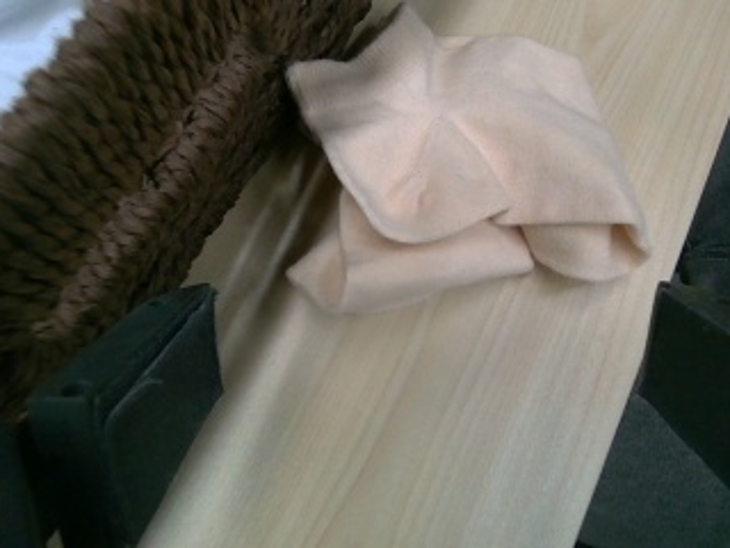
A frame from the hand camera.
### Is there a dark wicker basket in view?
Yep.

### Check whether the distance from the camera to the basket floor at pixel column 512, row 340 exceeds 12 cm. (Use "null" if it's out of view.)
null

